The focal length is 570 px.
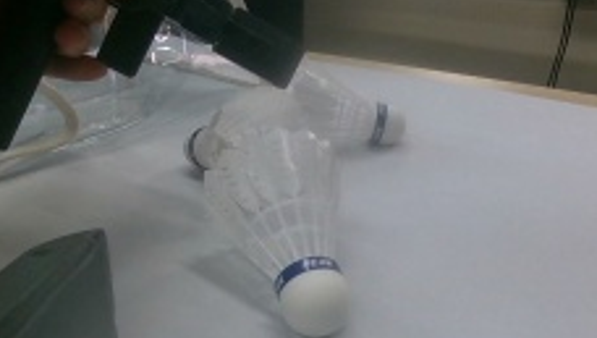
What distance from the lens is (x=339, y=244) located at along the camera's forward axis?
0.265 meters

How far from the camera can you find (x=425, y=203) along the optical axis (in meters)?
0.298

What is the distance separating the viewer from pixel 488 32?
62.05 inches

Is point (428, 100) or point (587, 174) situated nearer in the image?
point (587, 174)

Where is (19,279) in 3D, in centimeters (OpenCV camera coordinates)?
(-3.4, 1.3, 6.9)

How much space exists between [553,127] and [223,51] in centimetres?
24.2

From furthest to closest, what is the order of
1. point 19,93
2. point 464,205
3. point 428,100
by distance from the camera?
point 428,100 > point 464,205 > point 19,93

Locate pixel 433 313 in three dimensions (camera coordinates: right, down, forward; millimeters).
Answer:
(52, 56, 216)

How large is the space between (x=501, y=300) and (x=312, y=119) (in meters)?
0.166

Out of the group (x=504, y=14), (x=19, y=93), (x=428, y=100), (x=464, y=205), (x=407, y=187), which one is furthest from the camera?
(x=504, y=14)

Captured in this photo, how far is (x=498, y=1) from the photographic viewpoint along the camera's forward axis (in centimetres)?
153.3

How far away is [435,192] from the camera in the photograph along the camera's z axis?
308 mm

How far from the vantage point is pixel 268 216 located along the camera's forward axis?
8.69 inches

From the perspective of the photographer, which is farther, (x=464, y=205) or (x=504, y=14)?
(x=504, y=14)

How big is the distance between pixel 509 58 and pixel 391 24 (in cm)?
37.9

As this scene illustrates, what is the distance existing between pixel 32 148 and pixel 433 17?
1480 mm

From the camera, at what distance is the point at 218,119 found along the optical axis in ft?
1.096

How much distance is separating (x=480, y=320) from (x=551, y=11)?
144.6cm

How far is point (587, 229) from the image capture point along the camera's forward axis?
26.6 centimetres

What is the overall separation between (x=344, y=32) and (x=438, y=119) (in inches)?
59.96

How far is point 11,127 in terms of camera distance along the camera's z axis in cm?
26.3

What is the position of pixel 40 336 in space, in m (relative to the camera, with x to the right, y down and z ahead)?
(-0.029, 0.019, 0.064)
